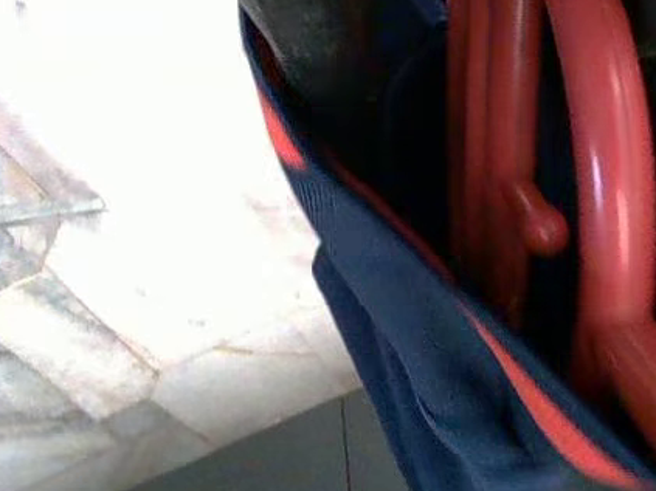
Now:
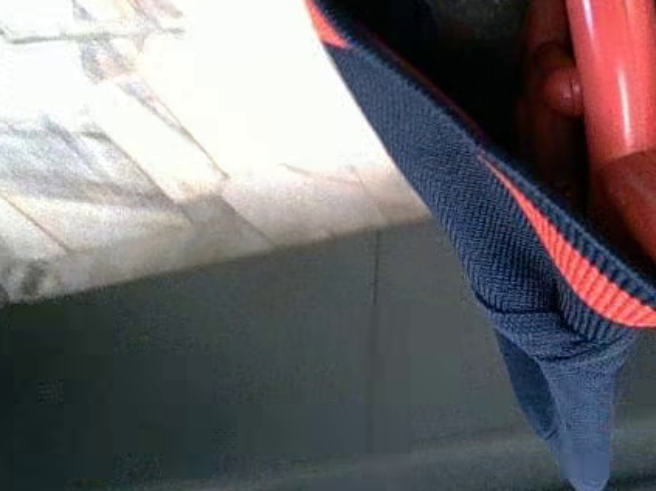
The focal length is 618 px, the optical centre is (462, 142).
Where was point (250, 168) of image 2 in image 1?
[185, 358]
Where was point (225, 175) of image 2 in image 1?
[156, 373]
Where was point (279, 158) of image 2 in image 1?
[218, 340]
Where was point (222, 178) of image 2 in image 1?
[152, 377]
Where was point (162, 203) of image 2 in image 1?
[80, 424]
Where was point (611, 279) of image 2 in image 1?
on the gripper
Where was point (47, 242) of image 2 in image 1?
out of view
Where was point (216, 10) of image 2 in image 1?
[134, 184]
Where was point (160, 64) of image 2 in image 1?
[73, 255]
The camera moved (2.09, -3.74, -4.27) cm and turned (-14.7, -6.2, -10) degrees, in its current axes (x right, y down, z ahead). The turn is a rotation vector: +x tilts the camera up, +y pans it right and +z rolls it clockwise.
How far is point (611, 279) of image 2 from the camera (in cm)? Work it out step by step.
In image 1: it moves with the camera, so can't triangulate
Depth by eye ≈ 6.4 cm
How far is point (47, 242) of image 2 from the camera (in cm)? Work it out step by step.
In image 1: out of view, so can't triangulate
Depth by eye ≈ 126.3 cm
